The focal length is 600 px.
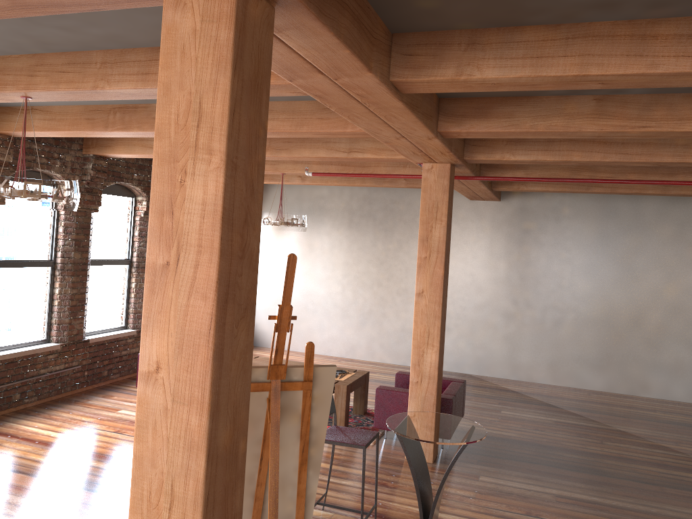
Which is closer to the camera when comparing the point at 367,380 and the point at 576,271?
the point at 367,380

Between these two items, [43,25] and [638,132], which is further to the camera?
[638,132]

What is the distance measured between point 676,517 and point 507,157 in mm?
3540

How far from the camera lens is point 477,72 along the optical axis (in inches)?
125

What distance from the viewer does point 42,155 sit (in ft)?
23.3

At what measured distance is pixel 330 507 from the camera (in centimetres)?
496

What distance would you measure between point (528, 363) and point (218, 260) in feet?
30.5

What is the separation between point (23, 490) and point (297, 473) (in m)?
3.07

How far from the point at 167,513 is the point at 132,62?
2918 millimetres

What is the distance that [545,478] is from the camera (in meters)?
5.90

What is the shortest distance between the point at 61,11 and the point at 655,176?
6412 mm

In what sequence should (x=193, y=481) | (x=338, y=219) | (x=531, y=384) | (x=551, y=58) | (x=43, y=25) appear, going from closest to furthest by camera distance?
1. (x=193, y=481)
2. (x=551, y=58)
3. (x=43, y=25)
4. (x=531, y=384)
5. (x=338, y=219)

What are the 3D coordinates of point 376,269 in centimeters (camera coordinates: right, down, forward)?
(56, 72, 1124)

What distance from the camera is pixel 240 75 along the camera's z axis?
2.05 meters

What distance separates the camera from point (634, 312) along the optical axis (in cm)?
977

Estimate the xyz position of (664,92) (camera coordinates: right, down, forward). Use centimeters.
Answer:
(223, -97, 419)

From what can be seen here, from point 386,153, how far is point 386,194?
15.9ft

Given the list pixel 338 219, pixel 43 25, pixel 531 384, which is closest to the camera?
pixel 43 25

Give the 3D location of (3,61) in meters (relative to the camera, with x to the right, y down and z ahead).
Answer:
(-2.46, -1.22, 4.29)

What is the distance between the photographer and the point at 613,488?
5748mm

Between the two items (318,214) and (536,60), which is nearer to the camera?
(536,60)

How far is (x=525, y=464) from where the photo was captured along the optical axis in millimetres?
6259

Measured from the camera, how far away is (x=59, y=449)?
588cm
